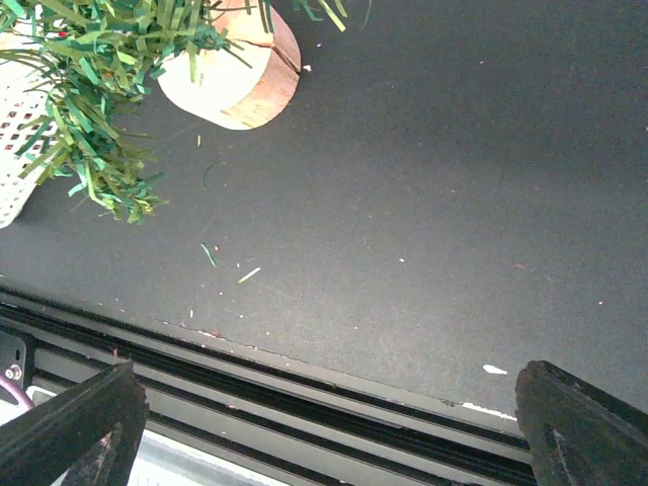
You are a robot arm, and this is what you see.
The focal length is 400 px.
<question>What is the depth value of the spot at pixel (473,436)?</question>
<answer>I'd say 10.9 in.</answer>
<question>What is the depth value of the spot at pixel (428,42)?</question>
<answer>I'd say 10.7 in.</answer>
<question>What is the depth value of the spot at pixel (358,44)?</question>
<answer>I'd say 11.3 in.</answer>
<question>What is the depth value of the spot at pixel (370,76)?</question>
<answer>I'd say 11.2 in.</answer>
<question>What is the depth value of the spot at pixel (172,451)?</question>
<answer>I'd say 13.7 in.</answer>
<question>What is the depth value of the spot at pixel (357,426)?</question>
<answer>I'd say 11.9 in.</answer>
